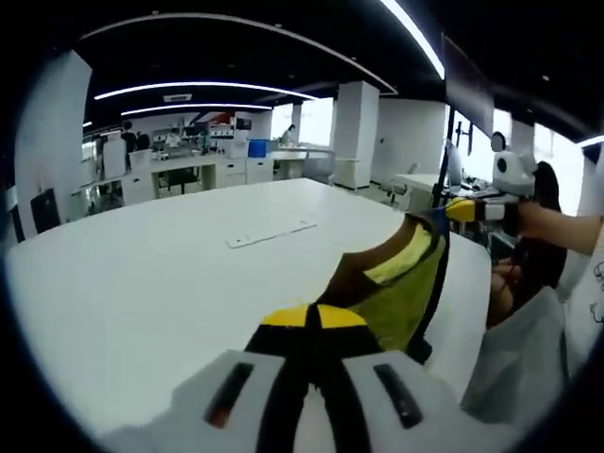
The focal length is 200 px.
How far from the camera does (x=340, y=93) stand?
165.22 inches

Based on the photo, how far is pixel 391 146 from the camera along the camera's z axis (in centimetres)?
495.5

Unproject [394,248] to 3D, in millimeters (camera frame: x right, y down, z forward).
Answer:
(70, 22, 155)

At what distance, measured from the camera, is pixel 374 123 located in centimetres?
435.8

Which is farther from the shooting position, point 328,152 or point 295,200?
point 328,152

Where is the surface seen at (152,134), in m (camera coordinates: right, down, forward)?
(-4.678, -2.579, 4.068)

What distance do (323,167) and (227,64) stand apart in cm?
323.2

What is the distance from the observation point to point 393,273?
13.8 cm

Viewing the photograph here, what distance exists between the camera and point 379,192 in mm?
4605

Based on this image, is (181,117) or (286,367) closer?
(286,367)

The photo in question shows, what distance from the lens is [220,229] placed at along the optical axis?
22.54 inches

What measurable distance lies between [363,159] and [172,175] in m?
4.049

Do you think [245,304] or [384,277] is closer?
[384,277]

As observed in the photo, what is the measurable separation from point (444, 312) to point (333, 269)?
0.903 ft

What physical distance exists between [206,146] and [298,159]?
3.831m

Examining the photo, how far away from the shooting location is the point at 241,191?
978 mm

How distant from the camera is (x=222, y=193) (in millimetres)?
922

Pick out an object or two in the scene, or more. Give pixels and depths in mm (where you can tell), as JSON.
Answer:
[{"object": "thin pale strip", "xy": [271, 233], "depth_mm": 580}, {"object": "table", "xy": [142, 283]}, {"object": "garment", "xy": [392, 283], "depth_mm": 136}]
